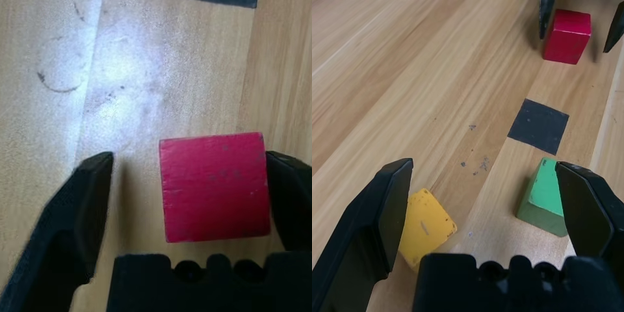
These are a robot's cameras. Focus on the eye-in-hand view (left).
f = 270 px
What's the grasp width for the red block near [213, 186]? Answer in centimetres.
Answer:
3.9 centimetres or so.
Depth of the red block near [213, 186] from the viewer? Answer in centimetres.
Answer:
Its depth is about 10.0 centimetres.
